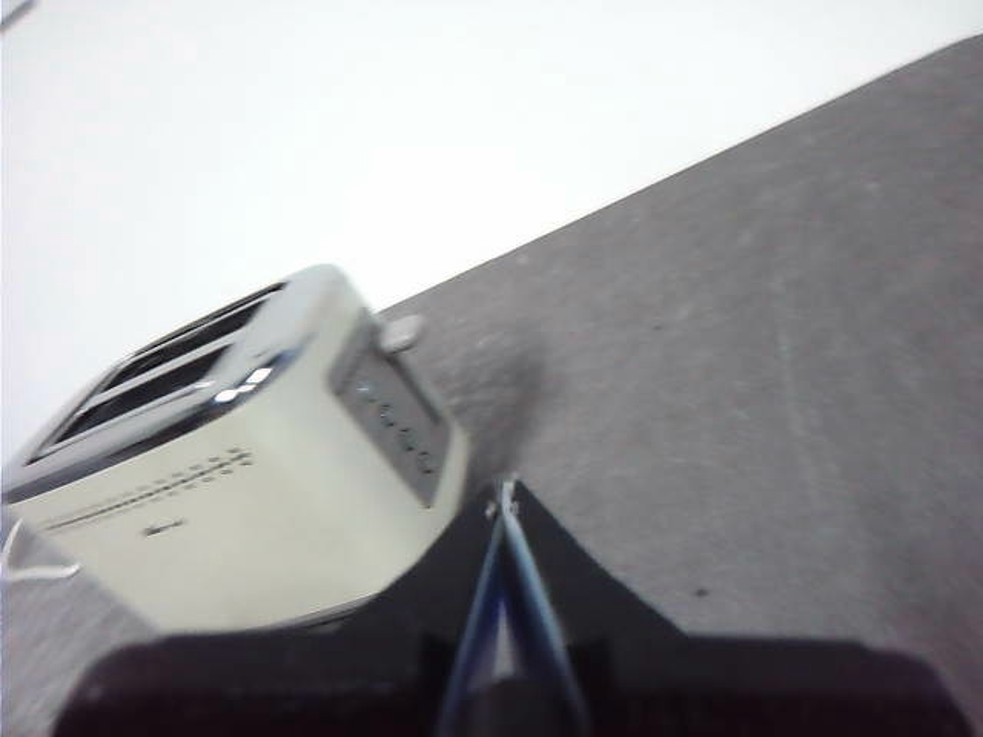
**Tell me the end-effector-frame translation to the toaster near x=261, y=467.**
12.9 cm to the left, 11.1 cm down and 22.0 cm forward

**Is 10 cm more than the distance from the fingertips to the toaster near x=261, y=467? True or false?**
false

